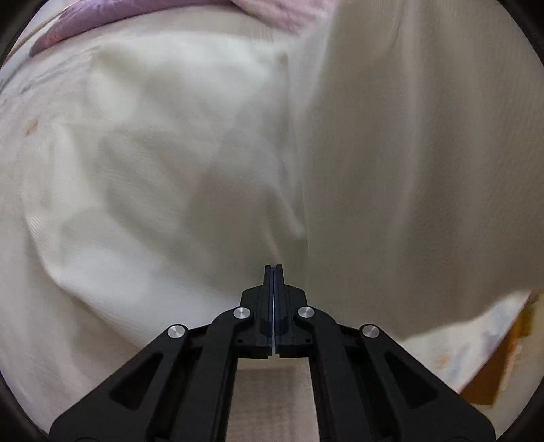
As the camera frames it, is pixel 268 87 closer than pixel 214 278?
No

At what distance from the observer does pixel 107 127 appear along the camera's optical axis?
5.69 inches

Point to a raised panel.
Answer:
[425,170]

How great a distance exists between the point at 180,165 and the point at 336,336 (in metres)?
0.160

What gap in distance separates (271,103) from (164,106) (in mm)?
114

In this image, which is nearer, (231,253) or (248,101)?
(231,253)

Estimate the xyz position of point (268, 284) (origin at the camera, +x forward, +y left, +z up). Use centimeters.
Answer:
(10.4, 0.2, -3.3)

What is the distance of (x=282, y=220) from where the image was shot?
0.162m

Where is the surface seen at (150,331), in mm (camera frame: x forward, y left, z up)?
(113, 86, -79)

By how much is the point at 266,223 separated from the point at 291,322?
0.299 ft

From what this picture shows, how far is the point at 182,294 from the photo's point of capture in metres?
0.128

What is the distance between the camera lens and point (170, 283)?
0.128m

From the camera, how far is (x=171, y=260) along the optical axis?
13.4cm

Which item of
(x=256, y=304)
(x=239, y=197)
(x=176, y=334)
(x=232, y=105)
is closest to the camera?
(x=176, y=334)

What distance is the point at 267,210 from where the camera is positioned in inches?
6.37

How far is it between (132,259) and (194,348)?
0.323 ft

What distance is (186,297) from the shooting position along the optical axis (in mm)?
128

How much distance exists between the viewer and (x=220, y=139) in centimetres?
17.2
